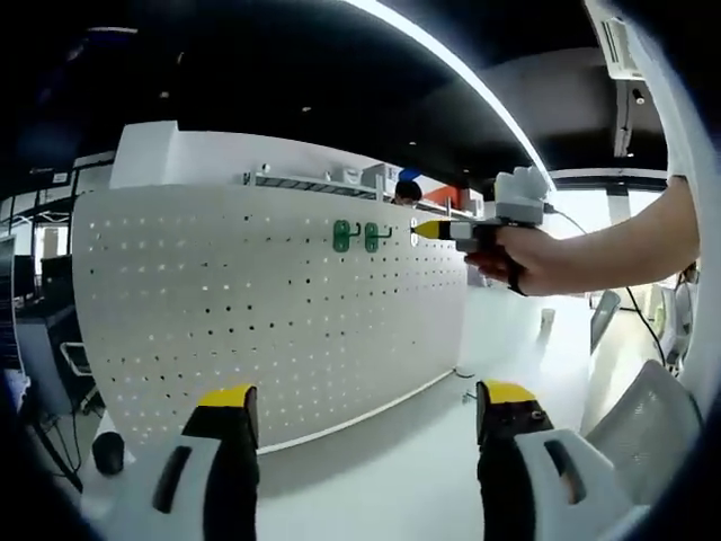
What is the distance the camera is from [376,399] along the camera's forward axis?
39.2 cm

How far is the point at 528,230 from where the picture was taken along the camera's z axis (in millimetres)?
231

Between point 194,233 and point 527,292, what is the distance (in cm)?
40.3

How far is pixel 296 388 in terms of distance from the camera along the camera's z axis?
297 millimetres

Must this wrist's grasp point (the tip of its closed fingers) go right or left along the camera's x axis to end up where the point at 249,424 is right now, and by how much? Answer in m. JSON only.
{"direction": "left", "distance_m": 0.043}

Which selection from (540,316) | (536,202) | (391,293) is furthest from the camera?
(540,316)

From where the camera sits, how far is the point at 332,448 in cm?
29.7

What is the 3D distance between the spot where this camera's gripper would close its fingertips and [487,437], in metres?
0.079

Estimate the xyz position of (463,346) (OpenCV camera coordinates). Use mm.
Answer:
(320, 230, 703)

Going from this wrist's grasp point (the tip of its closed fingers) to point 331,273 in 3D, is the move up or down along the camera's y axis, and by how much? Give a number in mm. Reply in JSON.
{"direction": "up", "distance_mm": 54}

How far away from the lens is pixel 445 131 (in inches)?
108.31

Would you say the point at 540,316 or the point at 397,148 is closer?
the point at 540,316

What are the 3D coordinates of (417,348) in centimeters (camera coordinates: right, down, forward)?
(10.3, 14.3, 44.4)

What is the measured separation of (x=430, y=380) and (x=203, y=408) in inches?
20.06

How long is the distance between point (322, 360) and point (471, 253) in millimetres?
261

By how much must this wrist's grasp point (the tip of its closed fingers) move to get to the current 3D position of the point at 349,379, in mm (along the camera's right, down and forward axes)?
(-21, 113, 227)

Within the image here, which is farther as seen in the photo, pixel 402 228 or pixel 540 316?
pixel 540 316

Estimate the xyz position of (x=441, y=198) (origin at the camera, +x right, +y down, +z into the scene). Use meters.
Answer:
(1.486, -1.490, 4.312)

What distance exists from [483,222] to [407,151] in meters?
3.539

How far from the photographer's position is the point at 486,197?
4.795 metres

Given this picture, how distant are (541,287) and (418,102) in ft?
9.367

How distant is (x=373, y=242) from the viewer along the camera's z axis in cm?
35.5

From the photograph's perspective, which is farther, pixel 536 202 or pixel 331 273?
pixel 331 273

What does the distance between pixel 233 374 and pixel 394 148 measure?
3576 millimetres

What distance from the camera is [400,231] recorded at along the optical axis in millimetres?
388

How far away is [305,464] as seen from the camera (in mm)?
253

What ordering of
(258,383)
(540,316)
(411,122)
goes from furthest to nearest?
(411,122), (540,316), (258,383)
